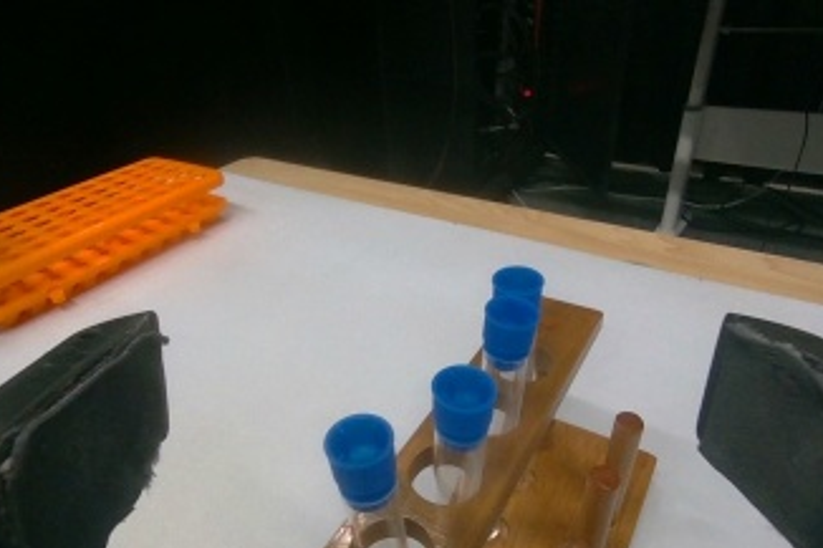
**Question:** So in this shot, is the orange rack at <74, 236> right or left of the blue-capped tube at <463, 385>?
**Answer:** left

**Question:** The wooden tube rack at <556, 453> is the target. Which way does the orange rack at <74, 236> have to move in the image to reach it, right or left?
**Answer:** right

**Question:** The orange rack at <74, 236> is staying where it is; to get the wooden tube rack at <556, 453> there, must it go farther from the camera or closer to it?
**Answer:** farther

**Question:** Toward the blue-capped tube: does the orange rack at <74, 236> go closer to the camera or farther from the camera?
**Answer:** closer

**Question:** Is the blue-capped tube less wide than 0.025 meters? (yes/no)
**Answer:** Yes.

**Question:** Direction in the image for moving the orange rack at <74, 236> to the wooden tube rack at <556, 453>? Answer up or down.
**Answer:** down

